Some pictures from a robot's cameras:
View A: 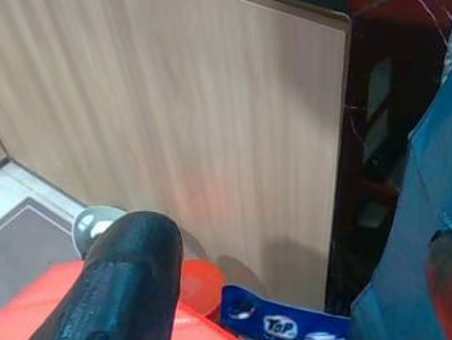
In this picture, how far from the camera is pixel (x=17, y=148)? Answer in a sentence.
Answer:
Seen from the camera, pixel (x=17, y=148) lies at a depth of 48.3 inches.
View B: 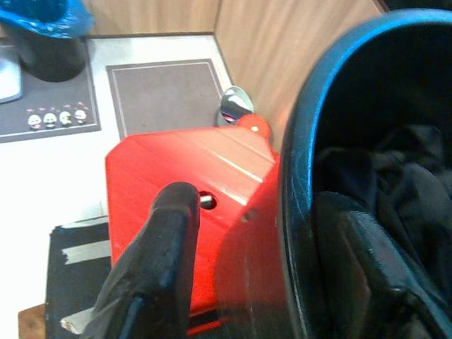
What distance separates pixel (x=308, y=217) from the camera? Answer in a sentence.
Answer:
Along the camera's viewing axis, pixel (x=308, y=217) is 3.5 inches out.
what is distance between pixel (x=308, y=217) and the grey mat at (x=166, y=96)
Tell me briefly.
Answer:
Straight-line distance, pixel (x=308, y=217) to the grey mat at (x=166, y=96): 42.8 inches.
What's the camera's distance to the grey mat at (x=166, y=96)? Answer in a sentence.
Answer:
The camera sees the grey mat at (x=166, y=96) at a depth of 43.1 inches.
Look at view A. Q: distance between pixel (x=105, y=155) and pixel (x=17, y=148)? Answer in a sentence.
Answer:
The estimated distance from pixel (x=17, y=148) to pixel (x=105, y=155) is 15.7 inches.
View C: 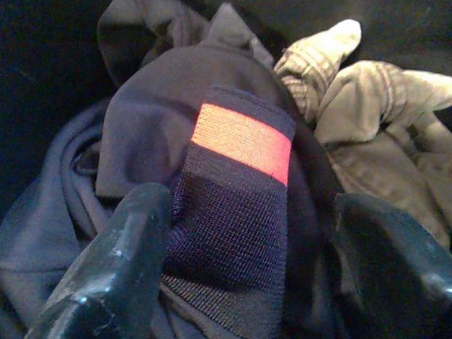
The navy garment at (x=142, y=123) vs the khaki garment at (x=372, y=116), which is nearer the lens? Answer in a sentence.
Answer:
Out of the navy garment at (x=142, y=123) and the khaki garment at (x=372, y=116), closest to the camera is the navy garment.
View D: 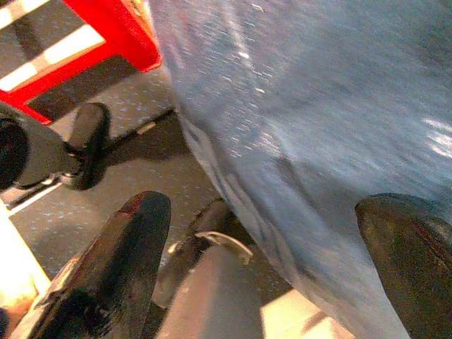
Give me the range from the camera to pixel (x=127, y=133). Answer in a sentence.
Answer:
Seen from the camera, pixel (x=127, y=133) lies at a depth of 25.1 inches.
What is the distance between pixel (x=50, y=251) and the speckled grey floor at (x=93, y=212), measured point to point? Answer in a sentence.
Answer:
In the real scene, pixel (x=50, y=251) and the speckled grey floor at (x=93, y=212) are separated by 5.9 inches, point to point.
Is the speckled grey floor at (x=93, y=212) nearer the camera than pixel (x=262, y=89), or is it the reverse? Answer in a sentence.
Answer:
For the speckled grey floor at (x=93, y=212) versus pixel (x=262, y=89), closer to the camera is pixel (x=262, y=89).
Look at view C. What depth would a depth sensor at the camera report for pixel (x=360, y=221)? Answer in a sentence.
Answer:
Looking through the camera, pixel (x=360, y=221) is about 3.3 inches away.
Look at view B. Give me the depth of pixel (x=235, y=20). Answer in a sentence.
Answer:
The distance from the camera to pixel (x=235, y=20) is 41.0 inches.
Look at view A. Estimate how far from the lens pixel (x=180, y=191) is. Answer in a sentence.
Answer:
Looking through the camera, pixel (x=180, y=191) is about 32.8 inches away.
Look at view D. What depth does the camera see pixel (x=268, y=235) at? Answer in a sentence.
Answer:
The camera is separated from pixel (x=268, y=235) by 9.5 inches.
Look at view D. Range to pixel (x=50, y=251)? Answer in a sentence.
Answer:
From the lens, pixel (x=50, y=251) is about 26.7 inches away.
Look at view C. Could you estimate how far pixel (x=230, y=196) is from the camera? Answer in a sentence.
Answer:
From the lens, pixel (x=230, y=196) is about 4.0 inches away.
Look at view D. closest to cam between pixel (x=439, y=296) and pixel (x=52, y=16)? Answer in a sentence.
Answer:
Of pixel (x=439, y=296) and pixel (x=52, y=16), the camera is closer to pixel (x=439, y=296).
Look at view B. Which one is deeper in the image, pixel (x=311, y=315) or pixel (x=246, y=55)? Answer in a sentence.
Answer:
In terms of distance to the camera, between pixel (x=246, y=55) and pixel (x=311, y=315) the larger belongs to pixel (x=246, y=55).
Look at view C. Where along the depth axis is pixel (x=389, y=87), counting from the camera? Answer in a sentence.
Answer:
Seen from the camera, pixel (x=389, y=87) lies at a depth of 5.5 inches.
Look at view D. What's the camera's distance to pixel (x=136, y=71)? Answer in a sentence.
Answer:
The distance from the camera to pixel (x=136, y=71) is 24.8 inches.
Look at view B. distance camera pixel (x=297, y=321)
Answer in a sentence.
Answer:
Pixel (x=297, y=321) lies at roughly 3.0 inches from the camera.
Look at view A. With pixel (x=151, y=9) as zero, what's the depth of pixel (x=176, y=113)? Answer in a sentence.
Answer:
Measured from the camera, pixel (x=176, y=113) sits behind pixel (x=151, y=9) by 4.0 inches.
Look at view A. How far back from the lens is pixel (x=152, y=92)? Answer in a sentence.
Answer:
Pixel (x=152, y=92) is at a depth of 27.7 inches.
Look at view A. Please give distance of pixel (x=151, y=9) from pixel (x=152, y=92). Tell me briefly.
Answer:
Straight-line distance, pixel (x=151, y=9) to pixel (x=152, y=92): 5.1 inches.
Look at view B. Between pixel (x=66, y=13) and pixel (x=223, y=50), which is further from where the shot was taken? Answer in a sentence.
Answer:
Between pixel (x=223, y=50) and pixel (x=66, y=13), the greater distance from the camera belongs to pixel (x=223, y=50).
